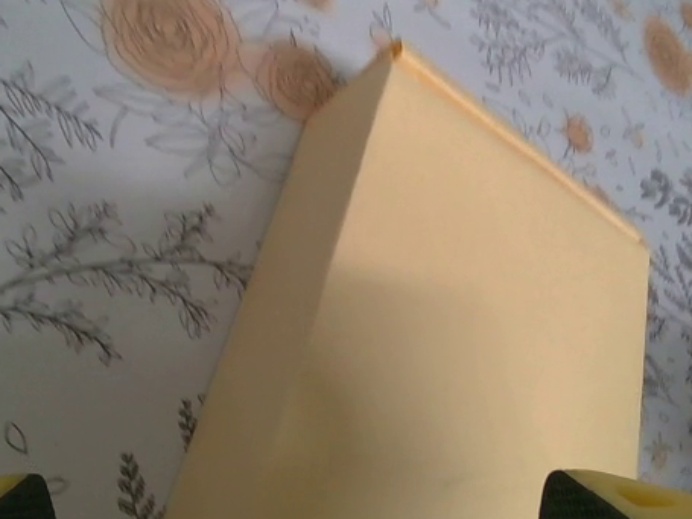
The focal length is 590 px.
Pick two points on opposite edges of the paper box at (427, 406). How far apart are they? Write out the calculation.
Actual span ≈ 9.7 cm
Endpoints: (231, 335), (600, 469)
Apparent span = √((600 − 231)² + (469 − 335)²) = 393 px
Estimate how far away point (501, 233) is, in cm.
14.6
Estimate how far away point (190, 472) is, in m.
0.132
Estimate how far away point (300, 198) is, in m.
0.153
